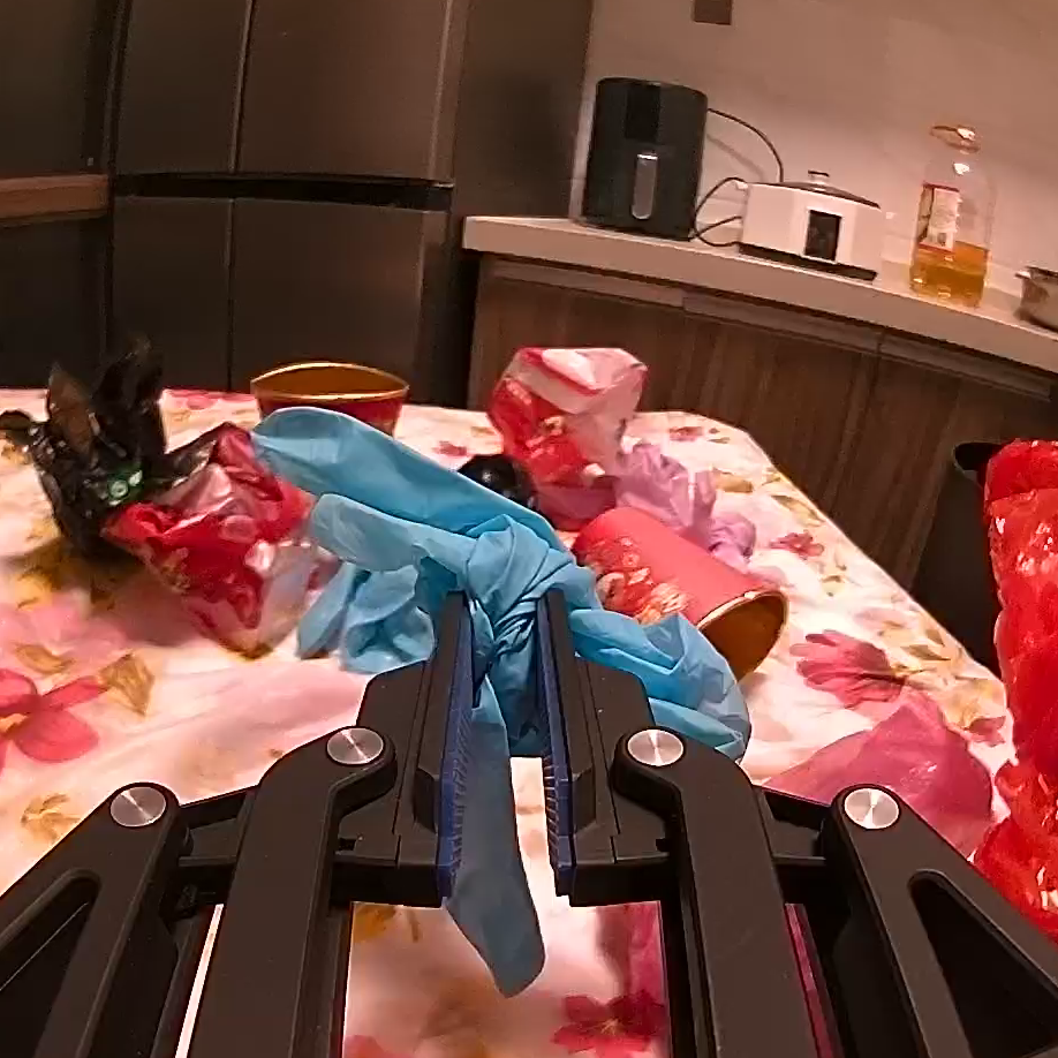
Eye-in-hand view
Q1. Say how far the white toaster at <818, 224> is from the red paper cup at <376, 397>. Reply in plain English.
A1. approx 0.982 m

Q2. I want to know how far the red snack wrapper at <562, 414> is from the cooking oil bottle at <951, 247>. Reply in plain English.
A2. That's roughly 1.019 m.

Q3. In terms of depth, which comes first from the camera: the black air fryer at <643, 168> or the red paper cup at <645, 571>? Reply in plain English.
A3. I'd say the red paper cup.

